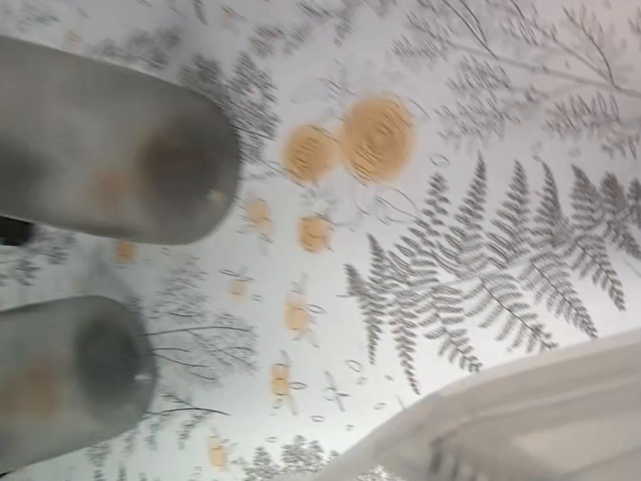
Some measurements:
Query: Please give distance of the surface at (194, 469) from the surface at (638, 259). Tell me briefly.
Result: Roughly 27 cm in a straight line.
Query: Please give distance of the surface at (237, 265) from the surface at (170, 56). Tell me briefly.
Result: Roughly 12 cm in a straight line.
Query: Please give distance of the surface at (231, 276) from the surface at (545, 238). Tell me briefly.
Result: Roughly 18 cm in a straight line.
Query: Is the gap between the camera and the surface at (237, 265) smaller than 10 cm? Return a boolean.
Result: false
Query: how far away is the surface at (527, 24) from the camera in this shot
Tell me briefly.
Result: That's 19 cm.
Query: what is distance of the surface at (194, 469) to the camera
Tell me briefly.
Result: Depth: 29 cm.
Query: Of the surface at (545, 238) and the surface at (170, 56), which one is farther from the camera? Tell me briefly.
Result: That would be the surface at (170, 56).
